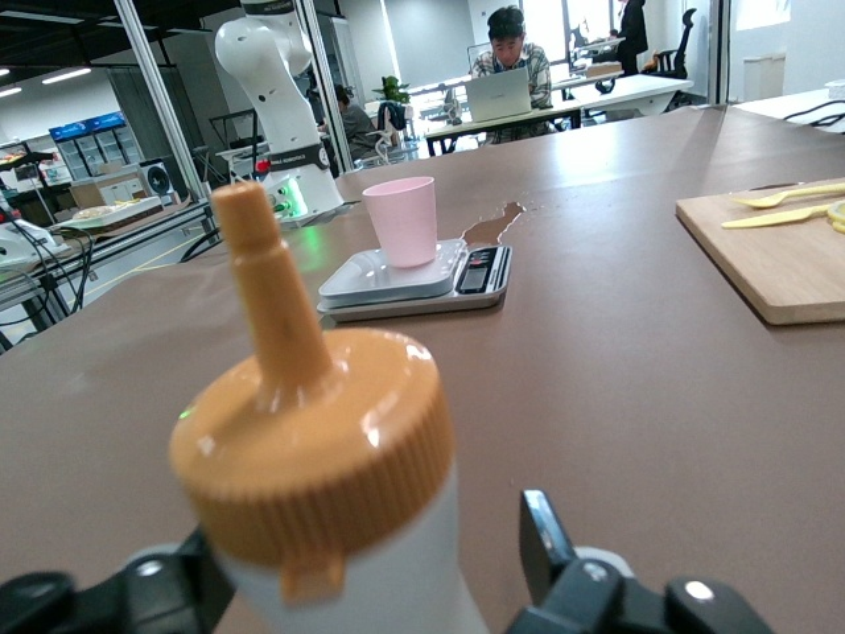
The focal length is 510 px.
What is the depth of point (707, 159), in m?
0.90
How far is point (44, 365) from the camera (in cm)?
60.8
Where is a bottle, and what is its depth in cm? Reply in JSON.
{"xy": [370, 556], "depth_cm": 9.3}
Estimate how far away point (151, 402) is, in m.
0.47
